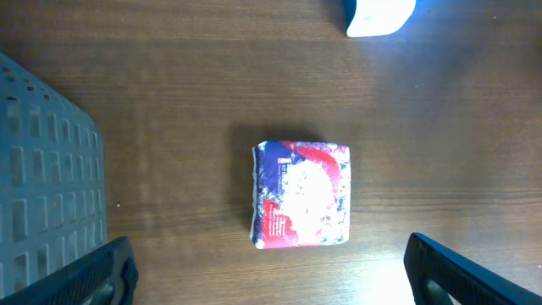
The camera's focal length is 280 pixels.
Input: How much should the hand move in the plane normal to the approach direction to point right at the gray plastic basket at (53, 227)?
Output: left: 18.3 cm, then down: 8.5 cm
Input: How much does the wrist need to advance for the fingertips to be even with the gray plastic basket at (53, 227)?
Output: 10.7 cm
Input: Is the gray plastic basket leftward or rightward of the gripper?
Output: left
